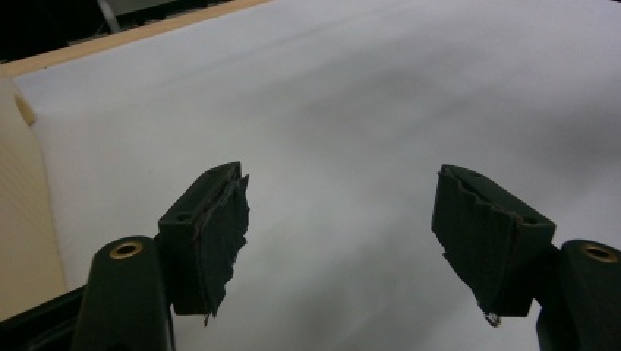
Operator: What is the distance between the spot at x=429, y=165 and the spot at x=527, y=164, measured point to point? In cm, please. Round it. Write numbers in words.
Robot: Seven centimetres
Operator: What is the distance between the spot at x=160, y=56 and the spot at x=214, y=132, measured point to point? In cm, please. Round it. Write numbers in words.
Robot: Sixteen centimetres
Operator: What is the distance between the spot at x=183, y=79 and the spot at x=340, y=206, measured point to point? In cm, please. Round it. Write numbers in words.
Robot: Twenty-one centimetres
